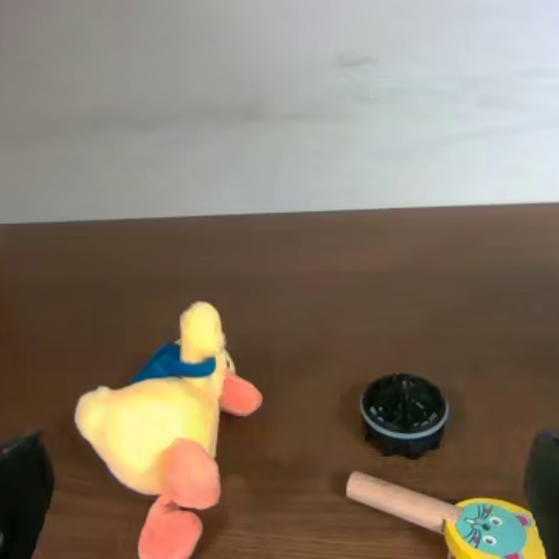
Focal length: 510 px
Which side of the wooden handle @ x=409, y=505 needs a block so the yellow plush duck @ x=146, y=421 can't slide sideways into it, right or left, from the camera's view?

left

After swapping the wooden handle @ x=409, y=505 with the yellow plush duck @ x=146, y=421, is the yellow plush duck @ x=146, y=421 on the left or right side of the wooden handle @ x=409, y=505, as seen by the camera?

right

